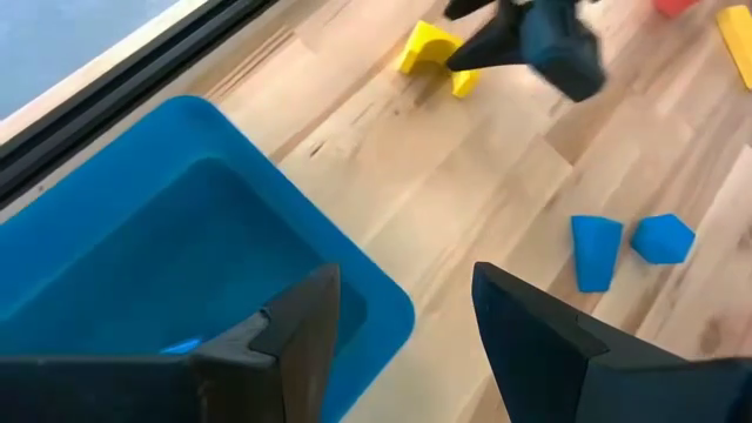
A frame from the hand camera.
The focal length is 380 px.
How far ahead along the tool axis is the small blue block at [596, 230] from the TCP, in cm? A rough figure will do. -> 19
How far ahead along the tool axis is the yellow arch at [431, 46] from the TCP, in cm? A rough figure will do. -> 24
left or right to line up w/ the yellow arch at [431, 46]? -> right
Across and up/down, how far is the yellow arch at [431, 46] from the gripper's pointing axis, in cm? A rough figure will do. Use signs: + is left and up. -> -3, 8
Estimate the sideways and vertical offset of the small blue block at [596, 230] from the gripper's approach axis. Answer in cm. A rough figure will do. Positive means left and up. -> -17, -6
